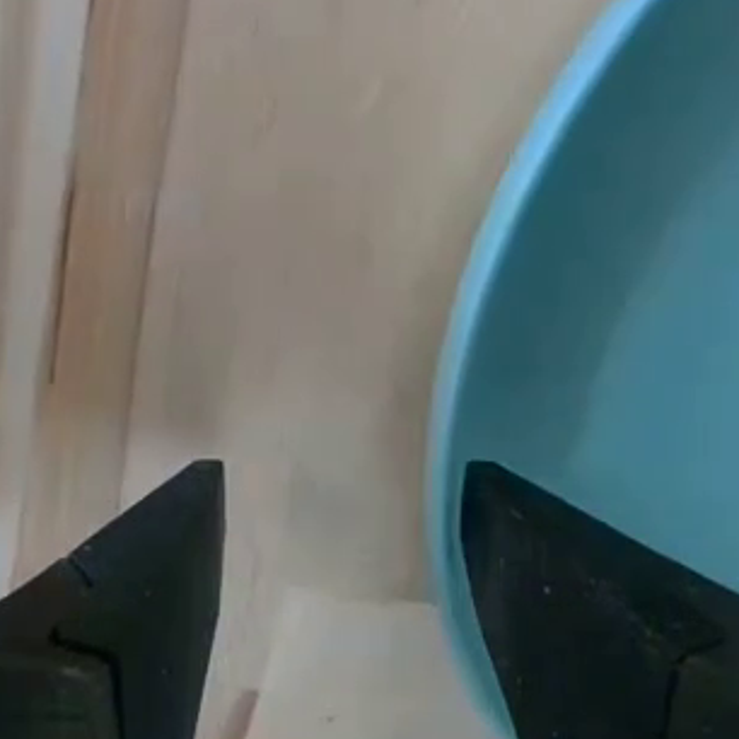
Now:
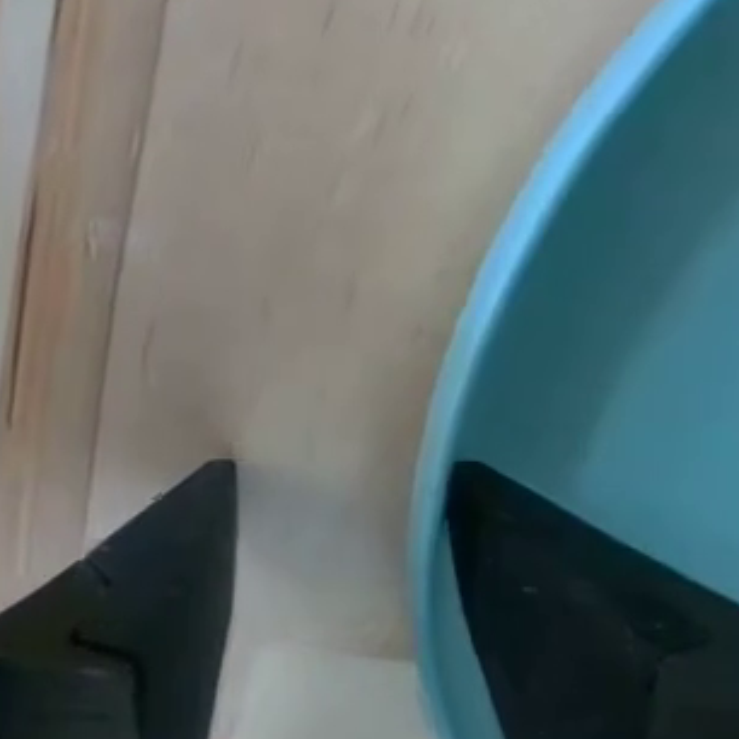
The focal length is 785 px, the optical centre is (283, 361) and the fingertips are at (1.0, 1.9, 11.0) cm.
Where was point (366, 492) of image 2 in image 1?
[384, 447]
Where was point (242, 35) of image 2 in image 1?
[260, 9]
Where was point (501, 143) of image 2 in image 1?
[495, 112]
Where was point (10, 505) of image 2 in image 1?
[54, 461]
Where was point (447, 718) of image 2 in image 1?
[469, 658]
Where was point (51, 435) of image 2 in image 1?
[91, 395]
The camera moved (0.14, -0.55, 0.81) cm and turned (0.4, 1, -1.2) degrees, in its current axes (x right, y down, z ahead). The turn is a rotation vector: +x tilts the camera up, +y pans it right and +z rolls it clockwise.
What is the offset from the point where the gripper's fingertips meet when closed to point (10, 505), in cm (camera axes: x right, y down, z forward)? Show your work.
Same point in image 1: (54, 461)
Lens distortion: small
With the camera's turn undone = (54, 461) rotated by (-0.4, -1, 1.2) degrees = (37, 462)
Disparity in y = 462 − 505 = -43 px
Pixels from centre = 462 − 361 = 101 px
Depth = (focal length × move down − pixels from centre × move ahead) ÷ disparity = (785 × (-0.55) − 101 × 0.81) ÷ (-43) = (-431.75 − 81.81) ÷ (-43) = -513.56 ÷ (-43) = 11.9 cm
Right of the camera = (x − centre x) × depth ÷ focal length = (10 − 283) × 11.9 ÷ 785 = -4.1 cm
Down from the camera = (y − centre y) × depth ÷ focal length = (505 − 361) × 11.9 ÷ 785 = 2.2 cm
Offset = (right, down, depth) − fingertips = (-4.1, 2.2, 11.9) − (1.0, 1.9, 11.0) = (-5.1, 0.3, 0.9) cm
If I closed now, would that point be between the fingertips? no
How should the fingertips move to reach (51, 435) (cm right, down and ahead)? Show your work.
Same point in image 1: (91, 395)
Lens distortion: small
With the camera's turn undone = (91, 395) rotated by (-0.4, -1, 1.2) degrees = (76, 396)
Disparity in y = 396 − 435 = -39 px
Pixels from centre = 396 − 361 = 35 px
Depth = (focal length × move down − pixels from centre × move ahead) ÷ disparity = (785 × (-0.55) − 35 × 0.81) ÷ (-39) = (-431.75 − 28.35) ÷ (-39) = -460.1 ÷ (-39) = 11.8 cm
Right of the camera = (x − centre x) × depth ÷ focal length = (51 − 283) × 11.8 ÷ 785 = -3.5 cm
Down from the camera = (y − centre y) × depth ÷ focal length = (435 − 361) × 11.8 ÷ 785 = 1.1 cm
Offset = (right, down, depth) − fingertips = (-3.5, 1.1, 11.8) − (1.0, 1.9, 11.0) = (-4.5, -0.8, 0.8) cm
If I closed now, would that point be between the fingertips? maybe
